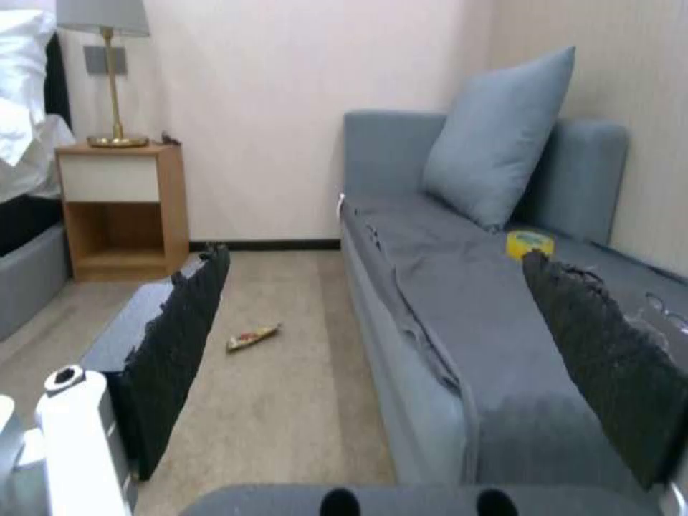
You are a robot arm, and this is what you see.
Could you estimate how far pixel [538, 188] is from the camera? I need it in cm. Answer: approx. 124 centimeters
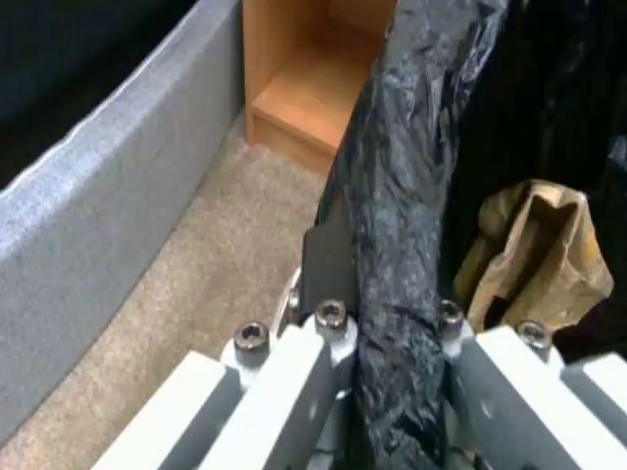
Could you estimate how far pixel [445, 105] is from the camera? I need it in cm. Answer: approx. 11 centimeters
